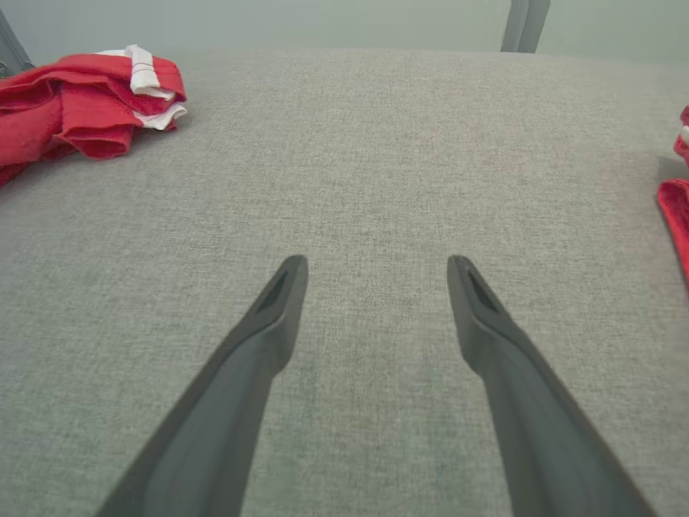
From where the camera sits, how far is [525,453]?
62 millimetres

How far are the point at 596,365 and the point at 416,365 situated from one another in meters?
0.07

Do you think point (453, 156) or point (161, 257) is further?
point (453, 156)

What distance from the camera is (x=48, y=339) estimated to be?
0.507 ft

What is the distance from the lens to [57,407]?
13.8cm

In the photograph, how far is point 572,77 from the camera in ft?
0.89

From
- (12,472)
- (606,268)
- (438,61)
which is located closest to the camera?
(12,472)

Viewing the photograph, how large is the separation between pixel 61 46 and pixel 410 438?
3.083ft

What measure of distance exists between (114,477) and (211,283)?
7.8 cm

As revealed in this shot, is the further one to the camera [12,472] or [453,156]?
[453,156]

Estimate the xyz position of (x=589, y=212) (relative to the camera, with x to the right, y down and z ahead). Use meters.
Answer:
(0.129, -0.024, 0.176)

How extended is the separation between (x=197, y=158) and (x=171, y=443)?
0.651 ft

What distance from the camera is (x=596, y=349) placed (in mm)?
134

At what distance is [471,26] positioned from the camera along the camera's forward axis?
0.60 metres

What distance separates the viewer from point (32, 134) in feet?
0.69

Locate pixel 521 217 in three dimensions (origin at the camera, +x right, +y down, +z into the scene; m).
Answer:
(0.092, -0.021, 0.176)

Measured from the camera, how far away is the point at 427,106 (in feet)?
0.82

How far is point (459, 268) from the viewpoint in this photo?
101 mm

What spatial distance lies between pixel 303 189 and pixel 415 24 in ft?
1.86

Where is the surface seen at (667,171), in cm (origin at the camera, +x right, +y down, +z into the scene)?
(19.2, -5.1, 19.1)

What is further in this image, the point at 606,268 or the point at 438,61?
the point at 438,61

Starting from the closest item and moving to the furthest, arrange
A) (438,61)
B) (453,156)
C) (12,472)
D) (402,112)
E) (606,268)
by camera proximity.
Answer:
(12,472), (606,268), (453,156), (402,112), (438,61)
